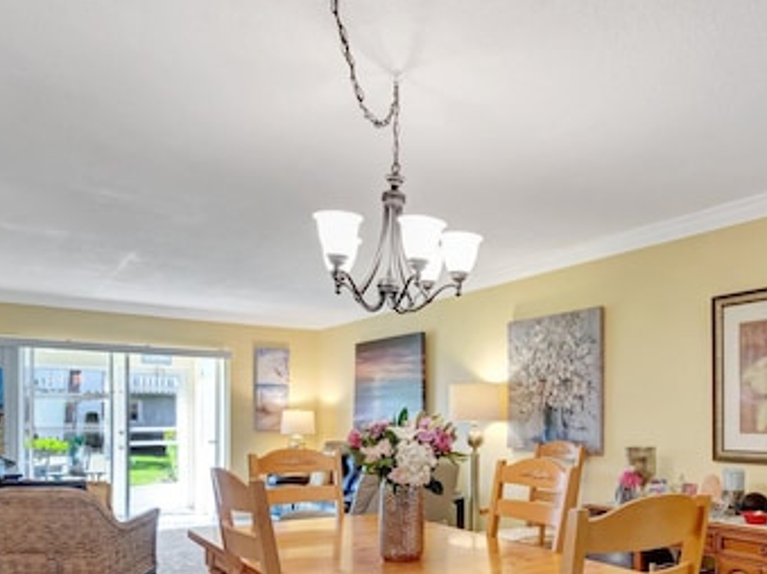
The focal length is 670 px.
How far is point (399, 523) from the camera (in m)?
2.275
